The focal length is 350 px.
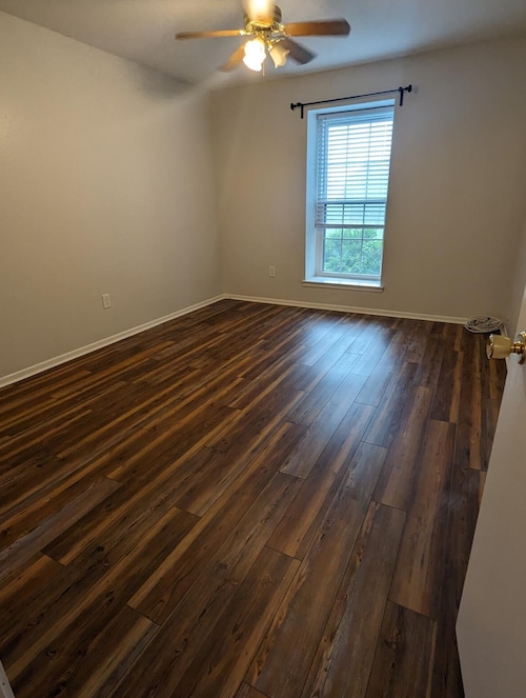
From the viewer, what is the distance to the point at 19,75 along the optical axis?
249 centimetres

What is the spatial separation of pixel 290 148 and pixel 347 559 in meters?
4.00

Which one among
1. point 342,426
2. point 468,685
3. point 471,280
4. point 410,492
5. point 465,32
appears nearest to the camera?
point 468,685

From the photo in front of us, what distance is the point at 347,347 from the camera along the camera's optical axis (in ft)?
10.3

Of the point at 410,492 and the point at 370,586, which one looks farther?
the point at 410,492

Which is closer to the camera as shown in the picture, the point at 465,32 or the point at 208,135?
the point at 465,32

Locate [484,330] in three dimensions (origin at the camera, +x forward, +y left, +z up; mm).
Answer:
(3310, -2129, 187)

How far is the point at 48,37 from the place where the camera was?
2580 millimetres

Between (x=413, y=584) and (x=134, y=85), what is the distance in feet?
13.7

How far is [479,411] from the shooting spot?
2.13m

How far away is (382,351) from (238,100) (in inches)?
130

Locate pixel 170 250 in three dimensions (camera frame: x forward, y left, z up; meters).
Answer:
(3.97, 1.04, 1.13)

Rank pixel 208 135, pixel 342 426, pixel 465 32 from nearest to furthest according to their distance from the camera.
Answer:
pixel 342 426, pixel 465 32, pixel 208 135

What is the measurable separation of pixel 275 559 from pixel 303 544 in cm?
12

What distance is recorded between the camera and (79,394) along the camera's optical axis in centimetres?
257

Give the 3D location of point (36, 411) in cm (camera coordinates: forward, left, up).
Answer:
(237, 151, -41)

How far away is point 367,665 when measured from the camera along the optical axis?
0.98 m

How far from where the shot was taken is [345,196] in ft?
13.0

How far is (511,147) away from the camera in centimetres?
298

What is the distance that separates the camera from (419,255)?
361cm

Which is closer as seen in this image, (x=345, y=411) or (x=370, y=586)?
(x=370, y=586)

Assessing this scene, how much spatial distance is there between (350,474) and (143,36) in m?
3.46

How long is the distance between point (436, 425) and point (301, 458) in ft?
2.76
